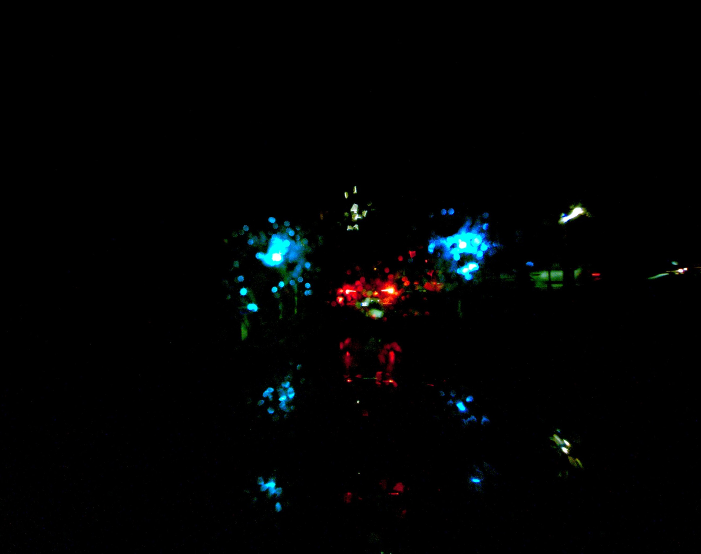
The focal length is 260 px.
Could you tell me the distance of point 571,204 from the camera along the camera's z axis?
1515 cm

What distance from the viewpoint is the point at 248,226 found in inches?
866

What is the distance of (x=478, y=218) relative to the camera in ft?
27.4

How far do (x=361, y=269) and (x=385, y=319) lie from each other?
2219cm

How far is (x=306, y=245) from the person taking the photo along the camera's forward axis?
1230 inches

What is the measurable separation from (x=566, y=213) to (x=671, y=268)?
3065 cm

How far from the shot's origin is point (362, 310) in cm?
841

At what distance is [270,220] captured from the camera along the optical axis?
1888 centimetres

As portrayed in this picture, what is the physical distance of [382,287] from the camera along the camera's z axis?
8418 mm

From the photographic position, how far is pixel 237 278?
1197 inches

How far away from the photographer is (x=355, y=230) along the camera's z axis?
101ft

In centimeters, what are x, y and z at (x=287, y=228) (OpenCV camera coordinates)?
(-813, -558, 3156)

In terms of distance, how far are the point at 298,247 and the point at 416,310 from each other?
22.0 metres

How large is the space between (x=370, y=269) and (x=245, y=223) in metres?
14.5

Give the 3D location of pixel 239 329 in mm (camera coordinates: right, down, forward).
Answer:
(-3340, 1524, 7540)

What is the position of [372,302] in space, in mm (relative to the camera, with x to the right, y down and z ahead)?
(547, 865, 8364)
